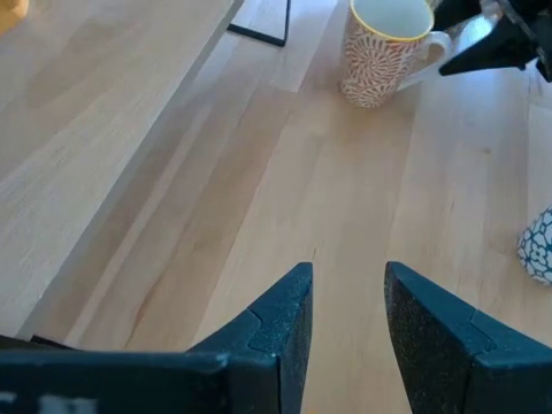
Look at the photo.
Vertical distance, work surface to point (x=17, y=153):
0.15 m
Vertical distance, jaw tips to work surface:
0.23 m
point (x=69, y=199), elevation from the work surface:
0.15 m
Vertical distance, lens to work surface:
0.33 m
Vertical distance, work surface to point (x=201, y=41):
0.15 m
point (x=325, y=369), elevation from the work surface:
0.00 m
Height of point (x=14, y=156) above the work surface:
0.15 m
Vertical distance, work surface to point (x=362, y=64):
0.06 m
